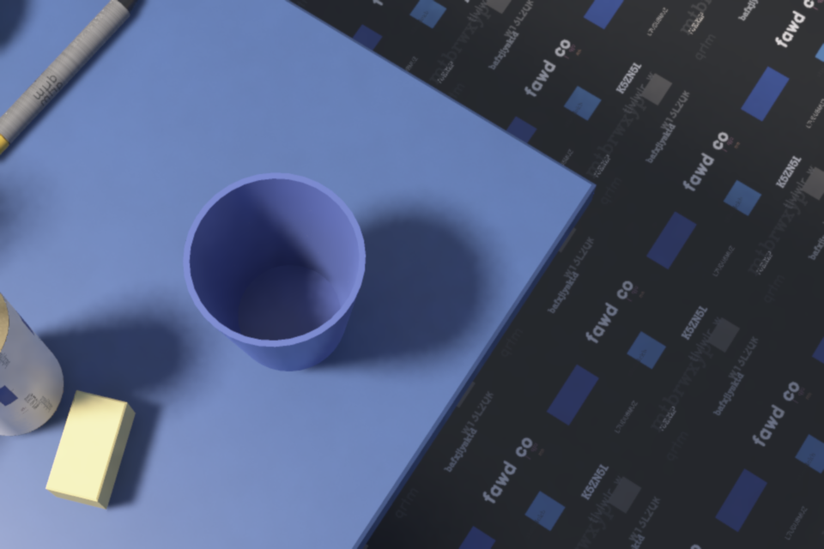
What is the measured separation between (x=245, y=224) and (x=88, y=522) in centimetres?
17.7

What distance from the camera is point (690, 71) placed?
5.838ft

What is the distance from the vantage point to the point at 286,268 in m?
0.91

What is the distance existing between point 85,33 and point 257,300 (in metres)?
0.18

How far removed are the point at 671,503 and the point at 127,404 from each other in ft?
2.92

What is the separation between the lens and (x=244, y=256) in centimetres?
88.2

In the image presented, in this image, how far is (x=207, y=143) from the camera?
938 millimetres

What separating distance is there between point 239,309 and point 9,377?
5.81 inches

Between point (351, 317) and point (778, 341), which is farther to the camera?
point (778, 341)

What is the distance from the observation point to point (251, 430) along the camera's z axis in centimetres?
89.1

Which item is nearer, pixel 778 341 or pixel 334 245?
pixel 334 245

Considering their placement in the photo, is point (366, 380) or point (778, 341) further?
point (778, 341)

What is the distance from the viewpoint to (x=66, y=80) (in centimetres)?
94.0

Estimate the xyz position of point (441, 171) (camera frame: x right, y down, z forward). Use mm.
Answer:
(16, -57, 933)

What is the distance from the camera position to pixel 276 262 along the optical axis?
2.977ft

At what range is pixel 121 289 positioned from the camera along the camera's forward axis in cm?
91.4

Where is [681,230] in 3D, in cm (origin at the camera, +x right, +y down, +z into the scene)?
(27.5, -4.5, 172.9)

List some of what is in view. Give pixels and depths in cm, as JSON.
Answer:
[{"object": "cup", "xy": [276, 268], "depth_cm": 91.3}]
